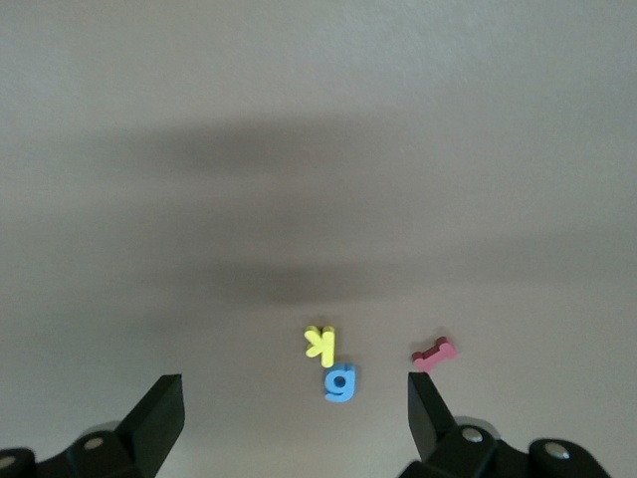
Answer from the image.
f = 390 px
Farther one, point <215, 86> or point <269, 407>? Point <269, 407>
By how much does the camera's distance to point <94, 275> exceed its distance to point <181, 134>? ~3.9 cm
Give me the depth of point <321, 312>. ~28.8 cm
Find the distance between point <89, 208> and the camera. ~26.4 cm
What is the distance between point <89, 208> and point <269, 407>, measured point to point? ~21.0 cm
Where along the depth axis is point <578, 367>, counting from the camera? ~29.9 cm
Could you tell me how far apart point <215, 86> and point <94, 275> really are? ~16.6 cm
